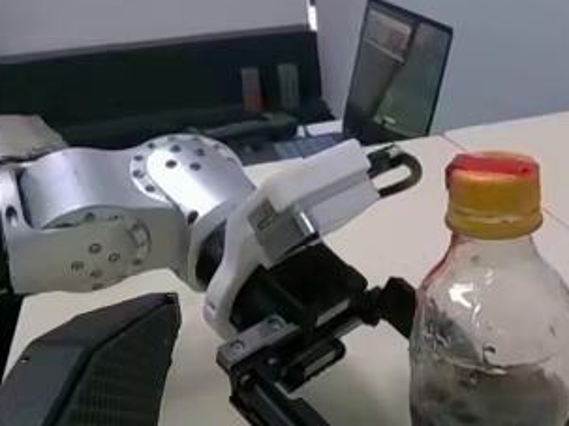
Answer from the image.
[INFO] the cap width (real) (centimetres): 2.9
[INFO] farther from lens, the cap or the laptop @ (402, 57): laptop
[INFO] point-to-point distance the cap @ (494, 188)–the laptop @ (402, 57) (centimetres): 72.8
